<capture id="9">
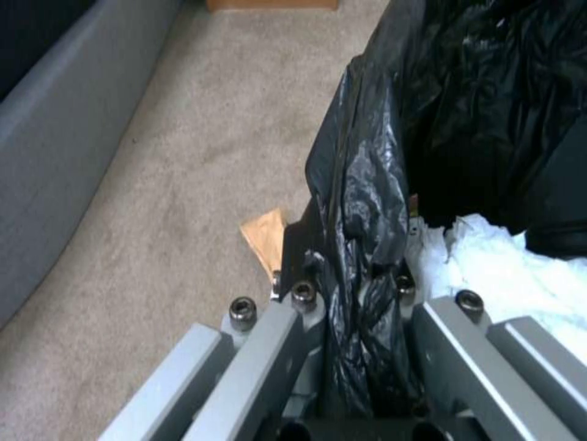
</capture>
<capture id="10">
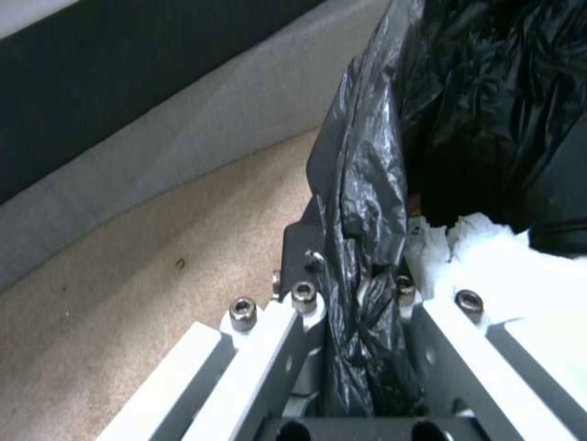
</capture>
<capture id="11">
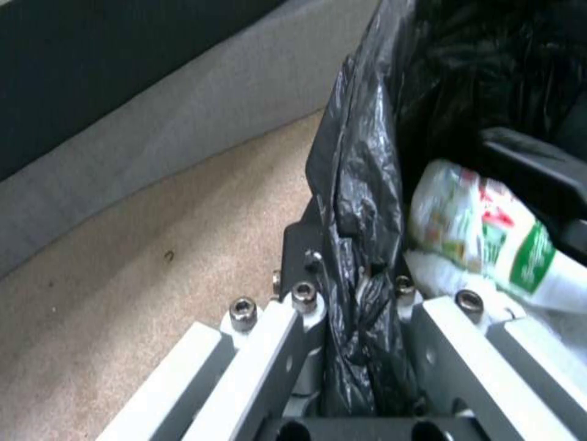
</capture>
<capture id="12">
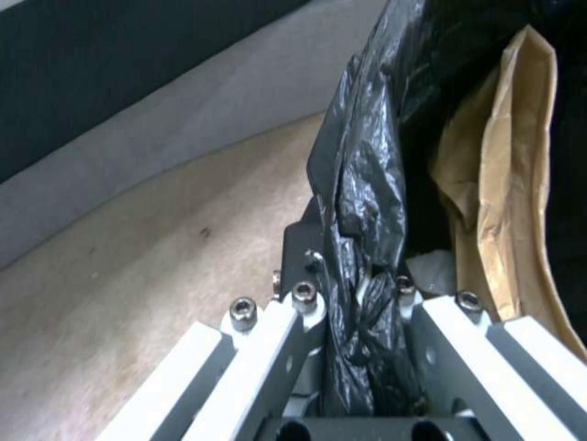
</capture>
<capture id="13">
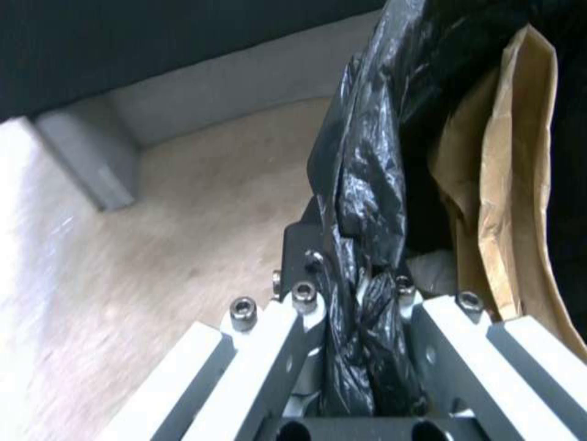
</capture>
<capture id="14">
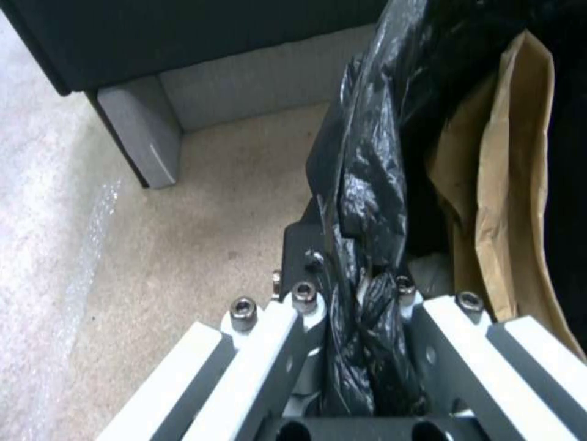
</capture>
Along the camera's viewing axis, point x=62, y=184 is 58 cm out.
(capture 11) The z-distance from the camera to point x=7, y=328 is 45 cm.
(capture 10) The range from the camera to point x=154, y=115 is 46 cm.
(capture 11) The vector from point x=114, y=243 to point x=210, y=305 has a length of 21 cm.
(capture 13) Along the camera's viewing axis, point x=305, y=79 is 56 cm out.
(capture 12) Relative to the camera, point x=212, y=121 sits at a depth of 53 cm.
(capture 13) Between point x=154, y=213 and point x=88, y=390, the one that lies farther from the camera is point x=154, y=213.
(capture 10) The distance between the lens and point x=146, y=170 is 51 cm.
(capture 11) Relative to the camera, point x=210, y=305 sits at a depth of 44 cm.
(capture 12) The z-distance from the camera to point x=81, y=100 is 34 cm.
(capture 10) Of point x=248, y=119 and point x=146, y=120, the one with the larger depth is point x=248, y=119.
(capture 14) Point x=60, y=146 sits 64 cm from the camera.
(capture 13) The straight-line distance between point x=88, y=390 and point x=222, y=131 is 39 cm.
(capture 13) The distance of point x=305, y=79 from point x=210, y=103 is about 18 cm.
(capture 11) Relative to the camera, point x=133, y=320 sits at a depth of 44 cm.
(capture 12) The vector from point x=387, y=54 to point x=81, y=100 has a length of 37 cm.
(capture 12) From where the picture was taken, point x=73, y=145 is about 44 cm away.
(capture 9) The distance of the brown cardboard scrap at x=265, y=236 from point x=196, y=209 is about 19 cm.
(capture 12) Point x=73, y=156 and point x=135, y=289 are 18 cm apart.
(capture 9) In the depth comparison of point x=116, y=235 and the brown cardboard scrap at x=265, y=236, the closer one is the brown cardboard scrap at x=265, y=236.
